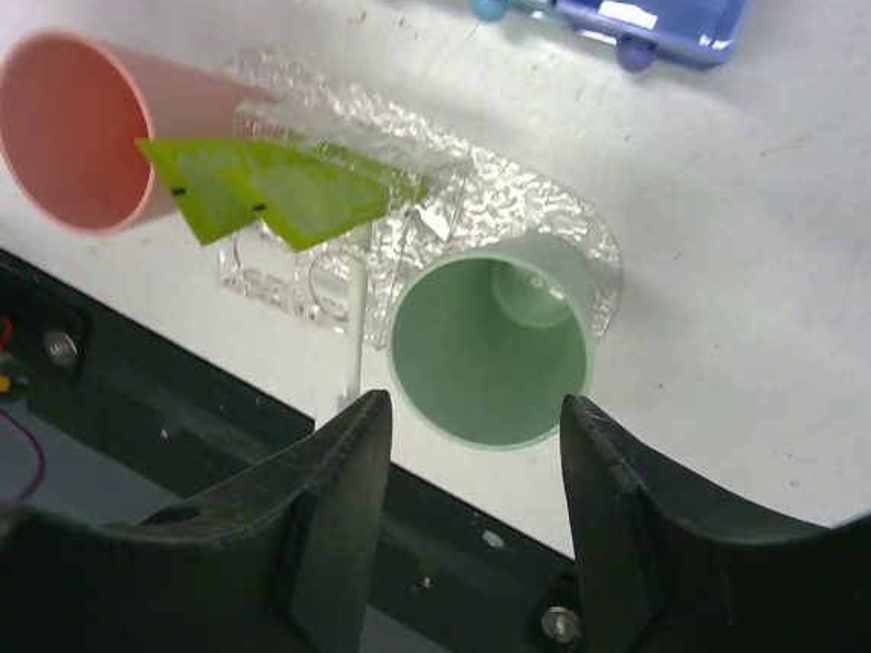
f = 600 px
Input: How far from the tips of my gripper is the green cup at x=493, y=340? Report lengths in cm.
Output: approximately 18 cm
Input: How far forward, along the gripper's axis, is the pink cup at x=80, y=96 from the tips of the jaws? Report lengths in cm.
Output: approximately 20 cm
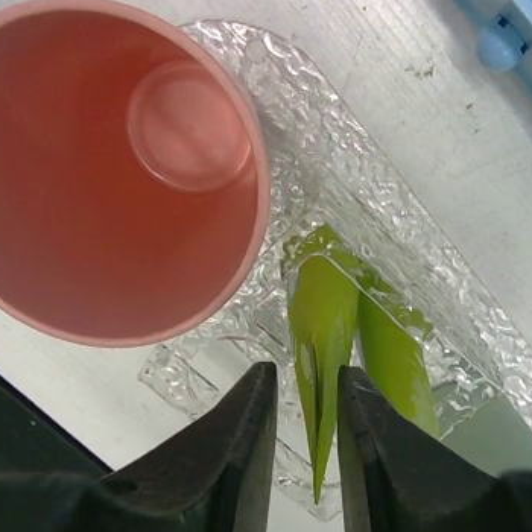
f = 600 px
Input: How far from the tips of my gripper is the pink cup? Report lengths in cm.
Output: approximately 14 cm
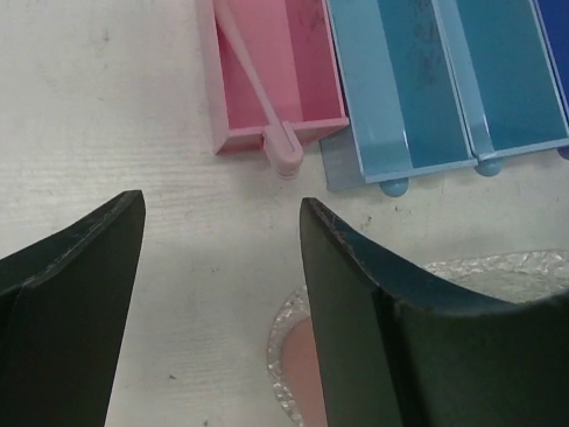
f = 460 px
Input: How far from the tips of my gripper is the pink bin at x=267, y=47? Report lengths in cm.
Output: approximately 22 cm
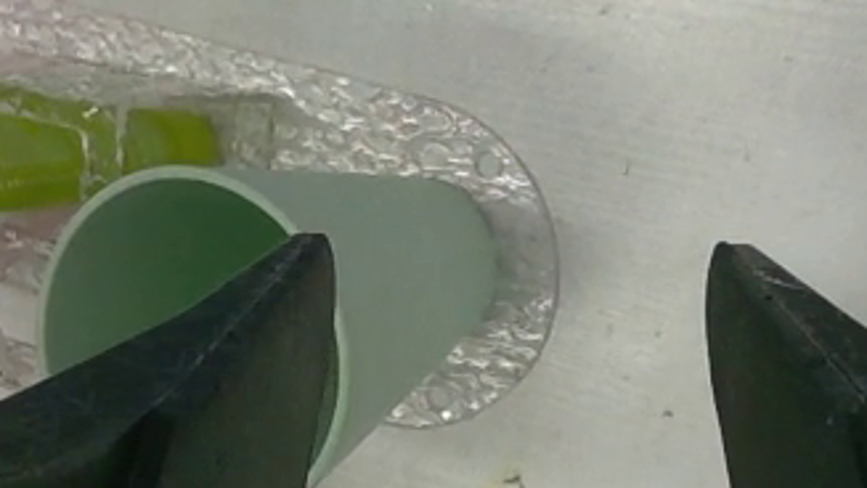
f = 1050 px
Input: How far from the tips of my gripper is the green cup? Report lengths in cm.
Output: approximately 16 cm
